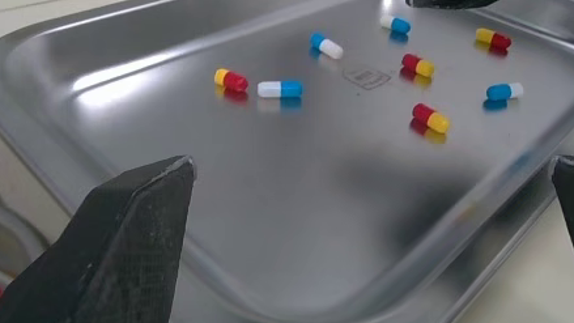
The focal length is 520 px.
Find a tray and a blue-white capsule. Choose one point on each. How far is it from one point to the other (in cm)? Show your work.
Tray: pixel (345, 230), depth ≈ 17.6 cm
Blue-white capsule: pixel (290, 89), depth ≈ 24.0 cm
Offset in the image plane ≈ 5.8 cm
Depth offset = 24.0 − 17.6 = 6.4 cm
Distance = √(offset in the image plane² + depth offset²) = √(5.8² + 6.4²) = 8.6 cm
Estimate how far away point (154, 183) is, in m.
0.082
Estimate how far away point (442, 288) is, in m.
0.126
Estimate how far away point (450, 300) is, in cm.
12.3
